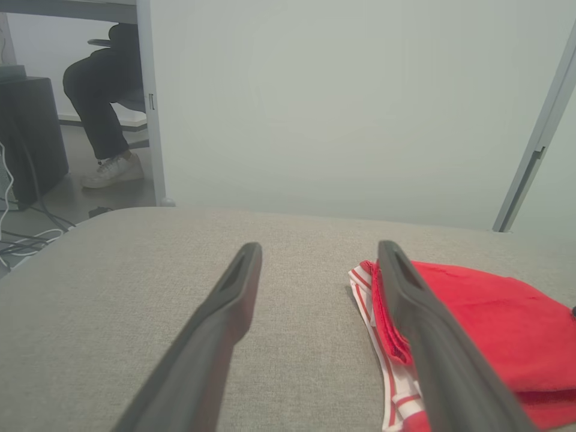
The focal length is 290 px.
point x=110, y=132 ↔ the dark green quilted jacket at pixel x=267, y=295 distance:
No dark green quilted jacket in this image
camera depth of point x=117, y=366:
232 mm
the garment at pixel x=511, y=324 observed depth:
229 mm
